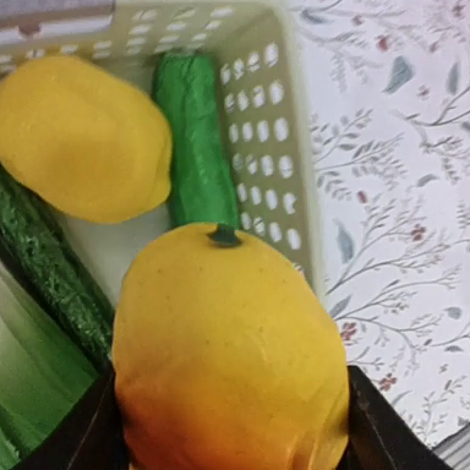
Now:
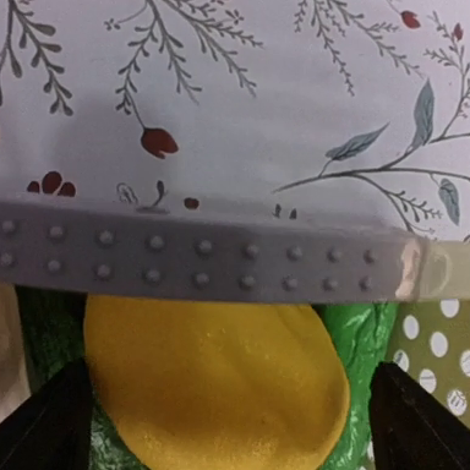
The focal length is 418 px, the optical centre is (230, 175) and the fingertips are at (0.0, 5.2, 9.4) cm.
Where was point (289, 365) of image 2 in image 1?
[115, 101]
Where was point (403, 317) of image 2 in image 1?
[222, 95]
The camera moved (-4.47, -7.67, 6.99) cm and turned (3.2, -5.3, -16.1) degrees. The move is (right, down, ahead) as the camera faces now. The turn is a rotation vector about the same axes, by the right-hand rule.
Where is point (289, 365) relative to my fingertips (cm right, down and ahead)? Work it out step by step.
Same point in image 1: (115, 101)
Lens distortion: too large to triangulate
Estimated depth ≈ 9.5 cm
Right of the camera ≈ 1.5 cm
Down from the camera ≈ 4.7 cm
From the fingertips = (right, down, depth) - fingertips = (1.5, 4.7, 9.5) - (0.0, 5.2, 9.4) = (1.5, -0.5, 0.1) cm
Would the fingertips close on that exact spot? yes
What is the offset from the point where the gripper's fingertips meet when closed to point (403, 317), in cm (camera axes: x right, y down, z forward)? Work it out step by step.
Same point in image 1: (222, 95)
Lens distortion: too large to triangulate
Estimated depth ≈ 13.4 cm
Right of the camera ≈ 6.1 cm
Down from the camera ≈ 5.0 cm
From the fingertips = (right, down, depth) - fingertips = (6.1, 5.0, 13.4) - (0.0, 5.2, 9.4) = (6.1, -0.2, 4.0) cm
Would the fingertips close on that exact spot? no
